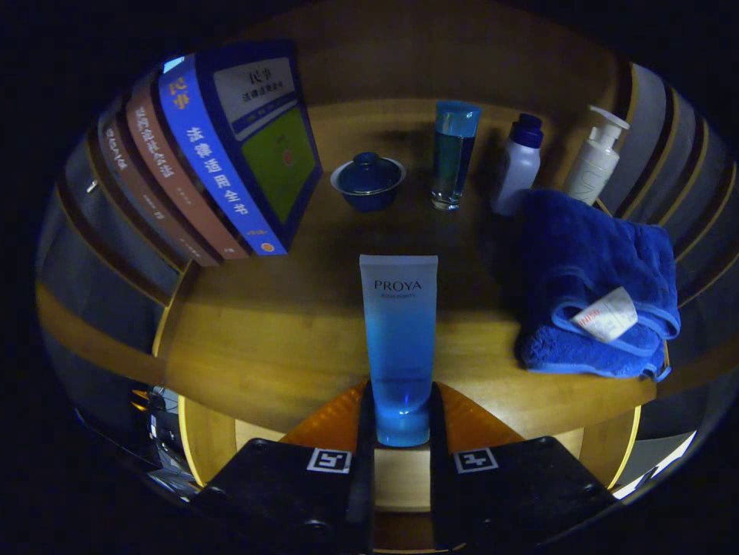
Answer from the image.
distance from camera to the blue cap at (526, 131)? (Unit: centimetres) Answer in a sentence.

From the lens, the blue cap at (526, 131) is about 15cm away.

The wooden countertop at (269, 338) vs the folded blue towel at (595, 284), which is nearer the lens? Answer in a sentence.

Comparing the wooden countertop at (269, 338) with the folded blue towel at (595, 284), the nearer to the camera is the folded blue towel.

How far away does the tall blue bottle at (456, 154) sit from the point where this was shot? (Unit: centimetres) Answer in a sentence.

In this image, the depth of the tall blue bottle at (456, 154) is roughly 19cm.

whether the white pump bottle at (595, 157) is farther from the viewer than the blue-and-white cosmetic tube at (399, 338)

yes

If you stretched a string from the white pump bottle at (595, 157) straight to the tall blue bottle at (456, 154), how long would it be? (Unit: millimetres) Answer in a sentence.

Measured in 3D, the distance from the white pump bottle at (595, 157) to the tall blue bottle at (456, 154) is 152mm.

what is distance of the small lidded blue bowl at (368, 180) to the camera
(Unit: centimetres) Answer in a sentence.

The camera is separated from the small lidded blue bowl at (368, 180) by 23cm.

